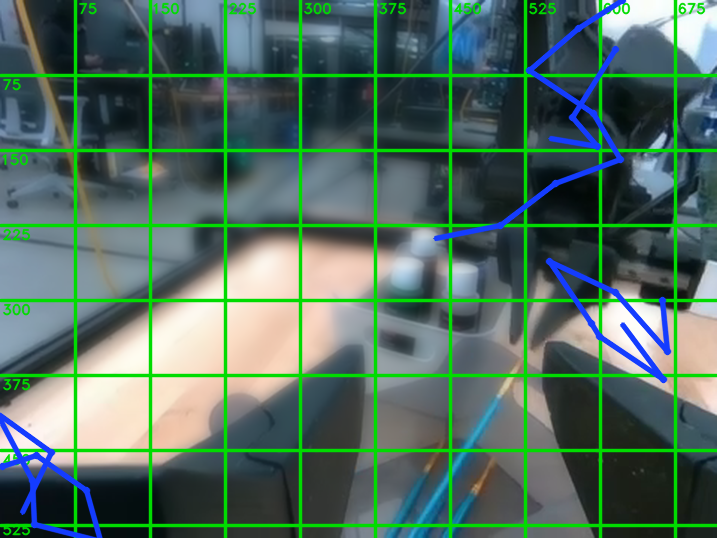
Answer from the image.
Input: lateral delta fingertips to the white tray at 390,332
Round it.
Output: left: 2 centimeters
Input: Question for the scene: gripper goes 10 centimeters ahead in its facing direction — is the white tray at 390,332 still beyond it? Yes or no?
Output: yes
